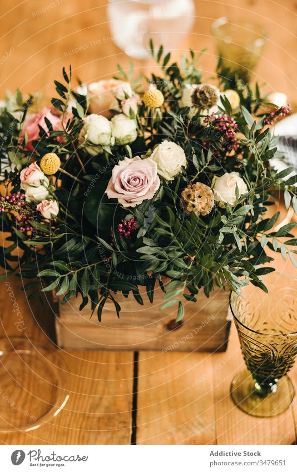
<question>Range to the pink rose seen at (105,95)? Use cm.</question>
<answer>That's 87.3 centimetres.</answer>
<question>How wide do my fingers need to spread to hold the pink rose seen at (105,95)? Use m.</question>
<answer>About 0.062 metres across.</answer>
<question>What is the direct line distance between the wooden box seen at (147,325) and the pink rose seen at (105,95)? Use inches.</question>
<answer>Around 11.4 inches.</answer>
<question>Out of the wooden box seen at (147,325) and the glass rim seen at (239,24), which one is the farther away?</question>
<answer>The glass rim, I'd say.</answer>
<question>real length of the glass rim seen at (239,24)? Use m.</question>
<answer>I make the glass rim seen at (239,24) about 0.096 metres.</answer>
